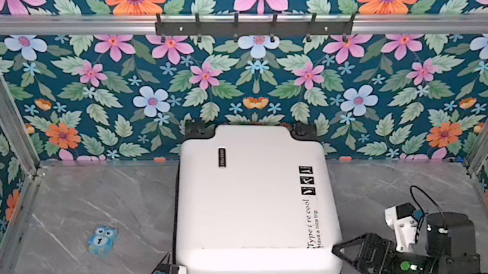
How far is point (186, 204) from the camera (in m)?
0.88
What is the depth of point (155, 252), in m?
1.05
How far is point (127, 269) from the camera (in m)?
1.02
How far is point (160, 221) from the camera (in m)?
1.11
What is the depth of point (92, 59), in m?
1.02
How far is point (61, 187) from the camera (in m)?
1.19
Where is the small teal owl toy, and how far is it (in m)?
(102, 240), 1.050 m
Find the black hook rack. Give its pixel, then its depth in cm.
(196, 28), 92.9 cm
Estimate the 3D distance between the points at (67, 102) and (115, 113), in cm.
11.4
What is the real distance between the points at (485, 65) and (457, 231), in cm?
58.8
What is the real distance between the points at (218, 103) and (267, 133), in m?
0.20
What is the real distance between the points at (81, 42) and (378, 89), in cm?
68.0
